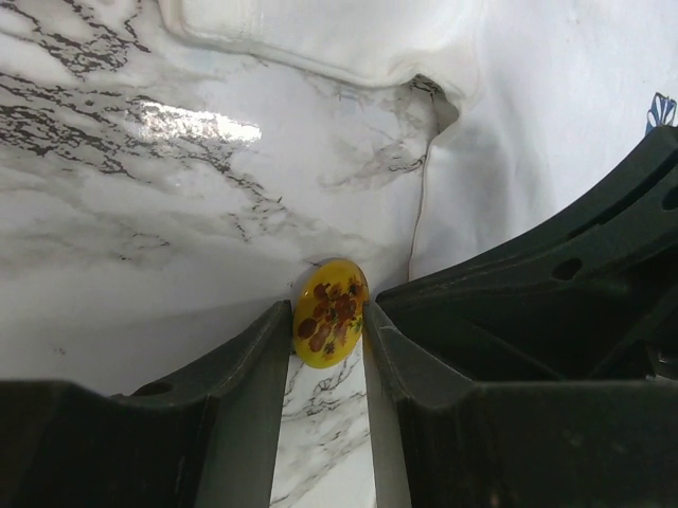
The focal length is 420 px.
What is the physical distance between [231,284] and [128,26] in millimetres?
77

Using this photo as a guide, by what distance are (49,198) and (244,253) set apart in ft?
0.18

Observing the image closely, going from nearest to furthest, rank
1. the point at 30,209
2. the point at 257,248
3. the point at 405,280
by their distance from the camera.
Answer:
the point at 30,209 < the point at 257,248 < the point at 405,280

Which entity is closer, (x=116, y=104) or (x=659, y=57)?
(x=116, y=104)

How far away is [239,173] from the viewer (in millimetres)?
132

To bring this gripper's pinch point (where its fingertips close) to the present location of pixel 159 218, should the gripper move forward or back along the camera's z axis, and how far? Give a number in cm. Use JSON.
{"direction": "back", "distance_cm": 3.0}

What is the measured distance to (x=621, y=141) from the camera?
33.0cm

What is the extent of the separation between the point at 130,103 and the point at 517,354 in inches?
5.82

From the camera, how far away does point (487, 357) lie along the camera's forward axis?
159mm

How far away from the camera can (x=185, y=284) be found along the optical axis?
12.8 cm

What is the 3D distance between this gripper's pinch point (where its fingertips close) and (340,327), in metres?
0.02

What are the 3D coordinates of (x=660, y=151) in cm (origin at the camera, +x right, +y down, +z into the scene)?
(9.3, -3.1, 12.0)

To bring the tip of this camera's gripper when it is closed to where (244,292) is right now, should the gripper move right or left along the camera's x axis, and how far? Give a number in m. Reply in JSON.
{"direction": "left", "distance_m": 0.027}

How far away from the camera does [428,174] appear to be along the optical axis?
7.35 inches

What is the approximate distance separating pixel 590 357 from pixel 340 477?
12.3 cm

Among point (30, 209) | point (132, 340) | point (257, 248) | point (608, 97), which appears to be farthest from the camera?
point (608, 97)

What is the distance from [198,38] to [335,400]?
144 millimetres

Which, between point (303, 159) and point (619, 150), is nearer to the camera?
point (303, 159)

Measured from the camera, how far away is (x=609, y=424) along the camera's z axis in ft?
0.10

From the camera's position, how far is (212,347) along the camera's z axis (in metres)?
0.14

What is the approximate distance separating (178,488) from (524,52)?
246mm

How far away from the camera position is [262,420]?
101mm

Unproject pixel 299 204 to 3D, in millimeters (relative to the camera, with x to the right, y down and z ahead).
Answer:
(-15, -19, 148)

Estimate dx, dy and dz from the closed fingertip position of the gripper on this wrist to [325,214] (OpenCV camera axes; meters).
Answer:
(0.000, -0.036, 0.008)

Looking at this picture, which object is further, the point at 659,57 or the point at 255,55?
the point at 659,57

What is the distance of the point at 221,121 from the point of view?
0.12 metres

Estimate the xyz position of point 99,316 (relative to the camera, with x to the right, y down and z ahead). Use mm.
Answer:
(-67, 16, 114)
